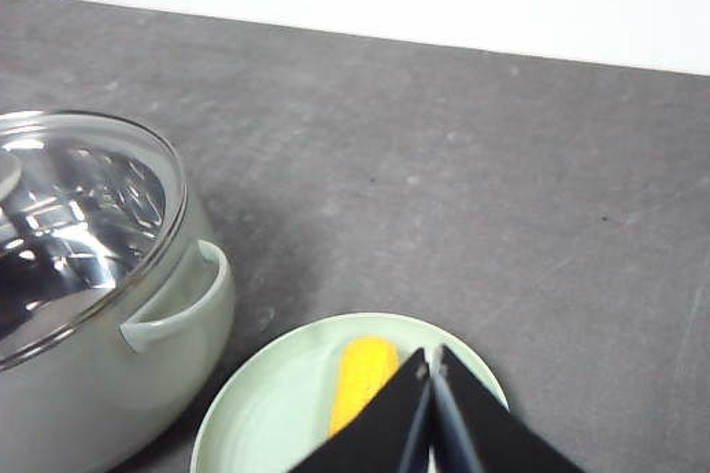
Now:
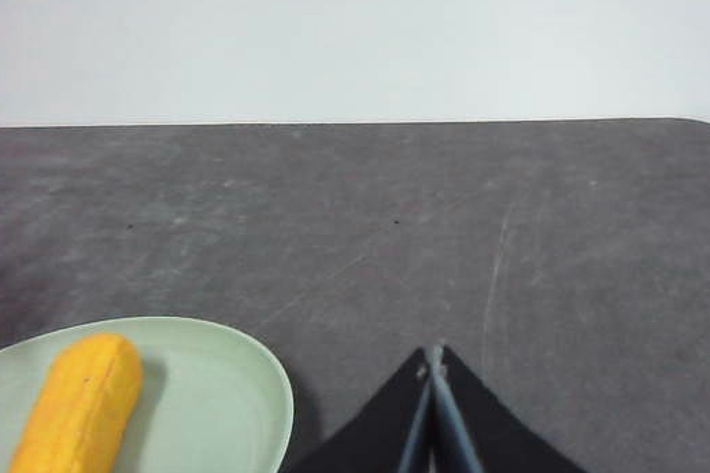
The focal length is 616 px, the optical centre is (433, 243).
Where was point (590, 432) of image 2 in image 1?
out of view
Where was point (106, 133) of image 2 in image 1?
[341, 44]
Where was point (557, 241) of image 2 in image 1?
out of view
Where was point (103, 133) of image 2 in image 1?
[339, 44]
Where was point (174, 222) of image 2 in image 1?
[408, 182]
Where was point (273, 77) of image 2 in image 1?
[500, 6]
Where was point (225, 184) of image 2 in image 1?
[449, 137]
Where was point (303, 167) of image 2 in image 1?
[520, 124]
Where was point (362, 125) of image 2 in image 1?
[580, 64]
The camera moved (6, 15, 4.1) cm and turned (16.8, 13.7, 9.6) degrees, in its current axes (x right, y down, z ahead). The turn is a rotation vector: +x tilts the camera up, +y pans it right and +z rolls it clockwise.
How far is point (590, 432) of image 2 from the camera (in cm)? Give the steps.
Same point in image 1: out of view, so can't triangulate
Depth ≈ 31.5 cm
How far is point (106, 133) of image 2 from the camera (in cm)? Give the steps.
Same point in image 1: (341, 44)
Lens distortion: small
Without the rotation = (341, 44) rotated by (-16.8, -13.7, -9.6) degrees = (171, 255)
Parallax in y = 255 - 133 = 122 px
Pixels from centre = 255 - 243 = 12 px
Depth = (focal length × move down - pixels from centre × move ahead) / parallax = (616 × 15 - 12 × 4.1) / 122 = (9240 - 49.2) / 122 = 9190.8 / 122 = 75.3 cm
